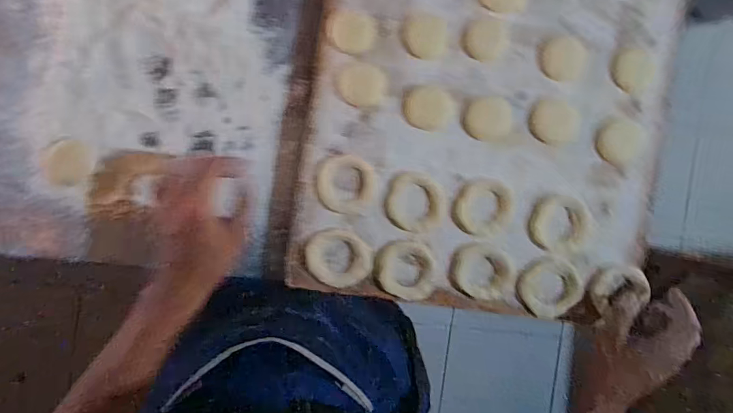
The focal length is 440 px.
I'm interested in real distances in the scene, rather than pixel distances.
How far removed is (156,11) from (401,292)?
424mm

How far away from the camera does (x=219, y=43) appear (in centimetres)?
50.9

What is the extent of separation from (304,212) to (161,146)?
0.616 feet

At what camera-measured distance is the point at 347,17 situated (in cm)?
48.4

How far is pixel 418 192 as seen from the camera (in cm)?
49.8

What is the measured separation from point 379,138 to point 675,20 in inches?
14.79

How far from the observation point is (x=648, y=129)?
510mm

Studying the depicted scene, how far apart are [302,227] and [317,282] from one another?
0.065 m

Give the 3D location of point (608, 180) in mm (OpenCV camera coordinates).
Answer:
(287, -30, 517)

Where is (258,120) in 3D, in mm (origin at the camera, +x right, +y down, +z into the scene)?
(-129, -103, 523)

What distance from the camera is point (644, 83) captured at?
1.652 feet

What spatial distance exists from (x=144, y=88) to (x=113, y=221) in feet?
0.516

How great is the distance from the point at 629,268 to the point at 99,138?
640mm

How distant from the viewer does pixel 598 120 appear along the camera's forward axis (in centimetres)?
51.4

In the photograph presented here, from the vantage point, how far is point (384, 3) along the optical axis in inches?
19.12

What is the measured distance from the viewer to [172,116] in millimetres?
509

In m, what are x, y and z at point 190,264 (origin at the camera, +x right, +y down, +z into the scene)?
(-0.165, 0.054, 0.407)

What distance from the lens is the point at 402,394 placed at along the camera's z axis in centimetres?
53.1
